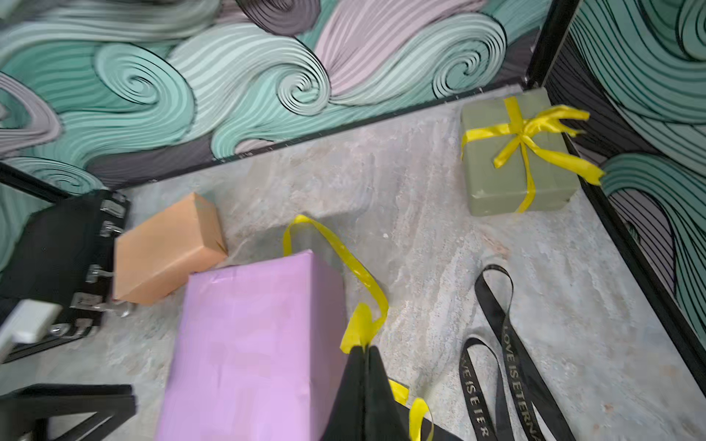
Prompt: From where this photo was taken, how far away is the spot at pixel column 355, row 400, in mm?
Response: 68 millimetres

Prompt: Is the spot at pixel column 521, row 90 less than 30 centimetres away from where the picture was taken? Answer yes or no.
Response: no

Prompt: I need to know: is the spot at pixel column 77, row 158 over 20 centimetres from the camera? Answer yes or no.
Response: yes

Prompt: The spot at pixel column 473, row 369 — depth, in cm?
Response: 32.2 centimetres

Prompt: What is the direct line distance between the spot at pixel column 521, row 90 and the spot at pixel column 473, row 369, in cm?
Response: 51.4 centimetres

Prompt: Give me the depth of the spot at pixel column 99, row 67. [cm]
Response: 44.7 centimetres

